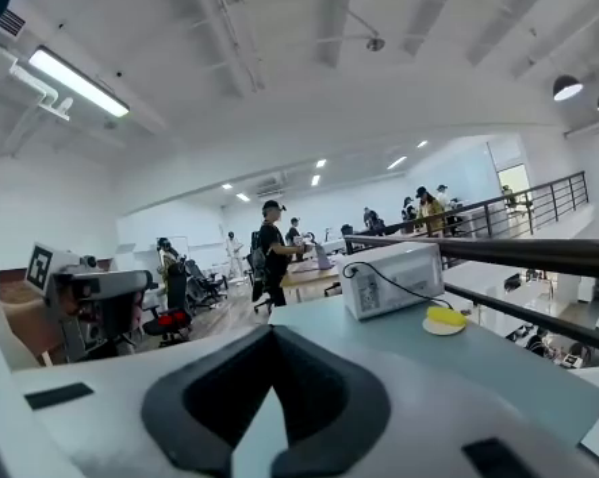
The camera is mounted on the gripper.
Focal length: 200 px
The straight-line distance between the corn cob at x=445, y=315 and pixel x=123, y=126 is 13.0 ft.
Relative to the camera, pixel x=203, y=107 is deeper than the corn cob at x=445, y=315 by 6.1 ft.
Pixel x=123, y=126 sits 6.9 ft from the camera.
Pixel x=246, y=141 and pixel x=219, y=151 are 1.4 ft apart.
